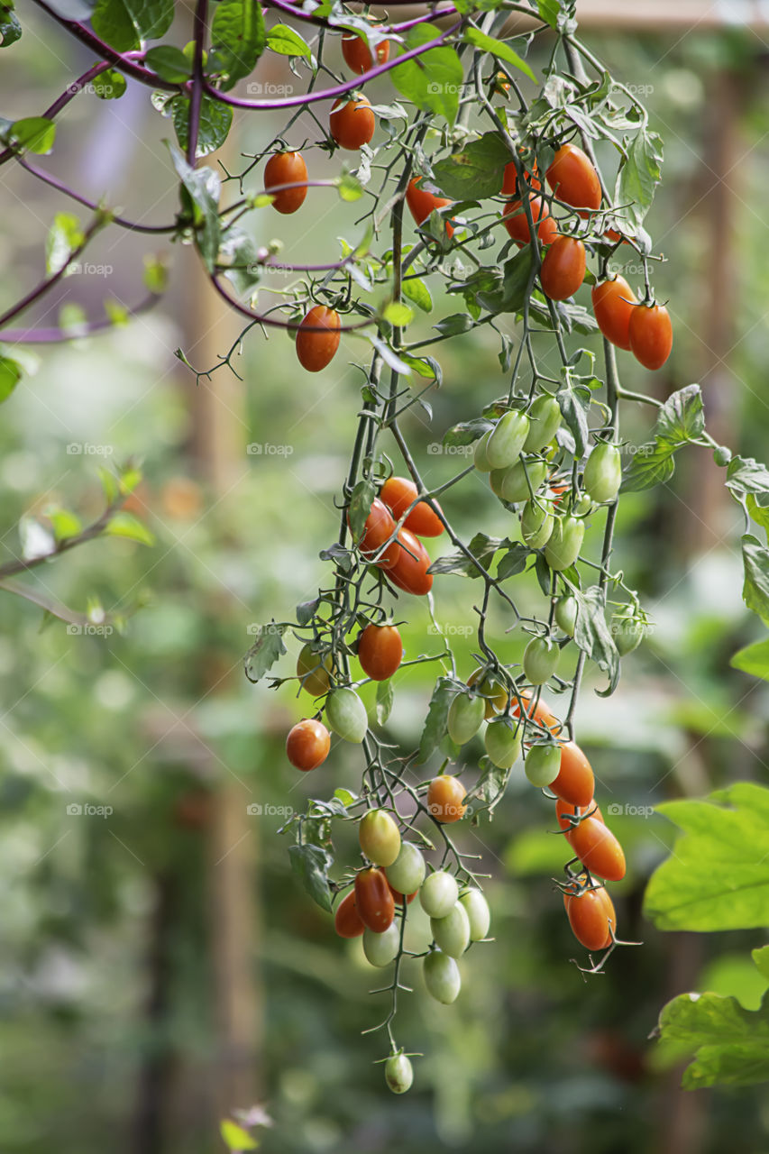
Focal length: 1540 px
Question: Could you tell me the width of the oval plum tomato at (615,310)? Roughly is fine. Spell it out.
Answer: Twenty-two millimetres

Question: Before I do anything, I need to know how wide the green leaf at (431,75) is. Roughly is fine. Spell it out.
Answer: Thirty-four millimetres

Question: Sanity check: how long is the oval plum tomato at (615,310) really? Roughly is fine. Spell it out.
Answer: Thirty-six millimetres

Question: Let me know the depth of the green leaf at (431,75). Roughly is fine. Spell it out.
Answer: Seven hundred fifty millimetres

